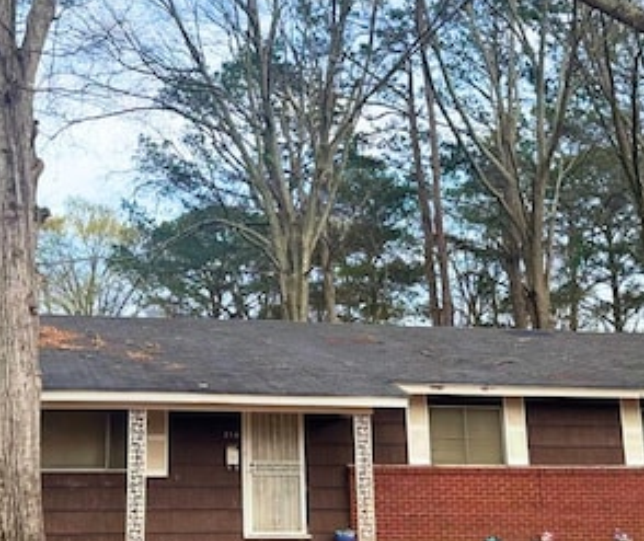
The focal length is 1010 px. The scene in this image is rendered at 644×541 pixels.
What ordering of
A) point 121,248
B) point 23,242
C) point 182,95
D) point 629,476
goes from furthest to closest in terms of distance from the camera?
point 121,248 → point 182,95 → point 629,476 → point 23,242

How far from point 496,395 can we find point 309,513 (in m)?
3.04

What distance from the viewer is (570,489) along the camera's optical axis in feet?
47.1

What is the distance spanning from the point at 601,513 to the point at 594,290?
1514cm

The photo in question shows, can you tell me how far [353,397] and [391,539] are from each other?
2067mm

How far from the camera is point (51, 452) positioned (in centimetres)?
1233

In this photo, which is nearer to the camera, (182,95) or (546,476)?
(546,476)

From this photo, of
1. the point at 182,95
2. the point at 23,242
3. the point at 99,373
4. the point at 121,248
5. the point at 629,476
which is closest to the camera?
the point at 23,242

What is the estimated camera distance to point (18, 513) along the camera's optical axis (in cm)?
886

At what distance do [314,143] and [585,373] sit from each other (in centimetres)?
891

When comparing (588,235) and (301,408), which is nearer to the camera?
(301,408)

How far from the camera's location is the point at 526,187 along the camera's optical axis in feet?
83.3

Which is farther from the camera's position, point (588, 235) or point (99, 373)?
point (588, 235)

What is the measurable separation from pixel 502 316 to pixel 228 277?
805cm

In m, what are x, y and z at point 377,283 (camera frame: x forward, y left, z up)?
(27.85, -1.47, -0.33)

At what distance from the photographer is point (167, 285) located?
86.1 ft

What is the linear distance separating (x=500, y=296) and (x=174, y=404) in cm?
1839

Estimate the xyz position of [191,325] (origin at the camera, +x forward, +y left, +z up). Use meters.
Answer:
(16.32, 2.12, -0.89)

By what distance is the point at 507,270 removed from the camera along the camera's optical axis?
1114 inches

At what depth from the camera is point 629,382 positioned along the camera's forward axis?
15.0m

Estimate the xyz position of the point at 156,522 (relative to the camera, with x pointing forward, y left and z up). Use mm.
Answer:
(12588, 2062, -3115)

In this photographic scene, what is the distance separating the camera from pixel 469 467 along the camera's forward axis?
1398 centimetres

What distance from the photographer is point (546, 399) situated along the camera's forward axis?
14.9 metres
